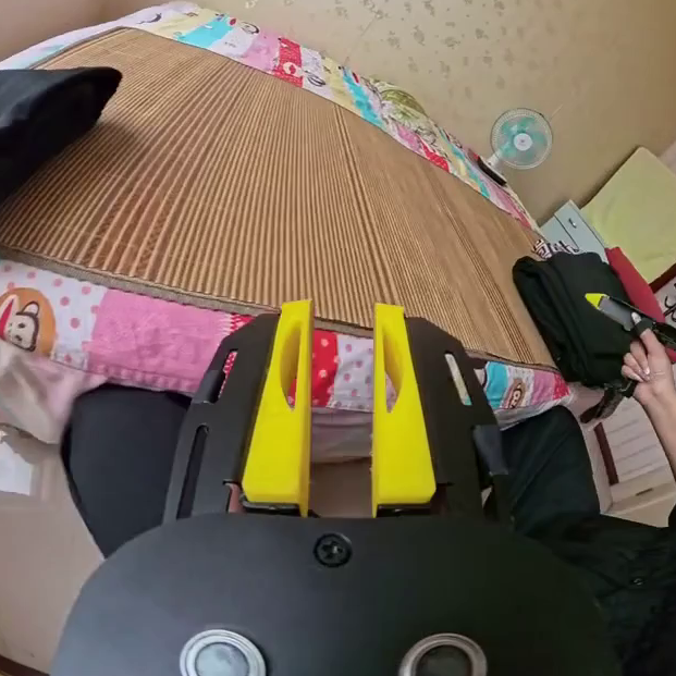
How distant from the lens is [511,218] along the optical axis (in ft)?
4.018

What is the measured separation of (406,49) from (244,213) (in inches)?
65.45

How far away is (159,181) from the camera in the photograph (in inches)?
12.92

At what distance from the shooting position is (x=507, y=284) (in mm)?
758

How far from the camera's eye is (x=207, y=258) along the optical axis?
1.031ft

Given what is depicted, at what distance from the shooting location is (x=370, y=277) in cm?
44.2

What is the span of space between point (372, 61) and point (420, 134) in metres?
0.574

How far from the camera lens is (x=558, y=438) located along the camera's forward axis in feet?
1.840

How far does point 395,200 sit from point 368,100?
86.4cm

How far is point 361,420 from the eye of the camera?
386mm

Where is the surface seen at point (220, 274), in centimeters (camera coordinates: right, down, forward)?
(-12.7, -6.6, 31.2)

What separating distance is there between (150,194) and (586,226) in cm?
286.3

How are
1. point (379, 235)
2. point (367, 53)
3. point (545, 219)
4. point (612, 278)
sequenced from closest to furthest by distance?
point (379, 235) → point (612, 278) → point (367, 53) → point (545, 219)

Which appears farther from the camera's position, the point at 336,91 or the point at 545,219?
the point at 545,219

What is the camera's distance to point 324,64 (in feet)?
3.626

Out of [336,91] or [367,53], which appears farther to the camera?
[367,53]

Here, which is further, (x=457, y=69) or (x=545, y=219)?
(x=545, y=219)

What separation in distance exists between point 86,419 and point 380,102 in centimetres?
162.4

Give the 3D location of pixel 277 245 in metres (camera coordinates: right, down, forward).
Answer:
(-0.078, -0.117, 0.375)

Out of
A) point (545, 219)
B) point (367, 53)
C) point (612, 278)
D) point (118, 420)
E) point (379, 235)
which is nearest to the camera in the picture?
point (118, 420)

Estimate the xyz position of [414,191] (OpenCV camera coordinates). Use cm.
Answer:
(20.2, -38.8, 74.2)

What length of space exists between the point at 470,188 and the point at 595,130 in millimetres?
1717

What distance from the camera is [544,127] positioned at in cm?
124.4
